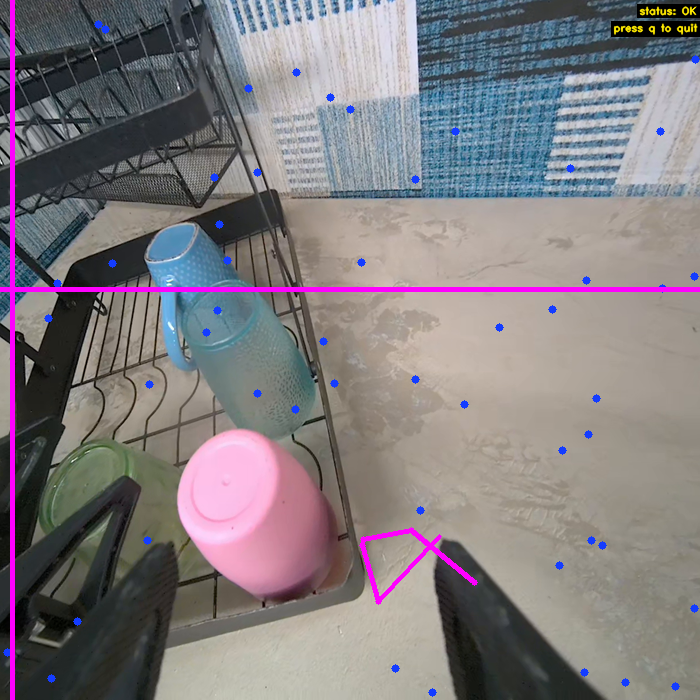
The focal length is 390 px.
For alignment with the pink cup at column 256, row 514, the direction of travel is left.
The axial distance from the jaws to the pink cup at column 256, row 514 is 8.1 centimetres.
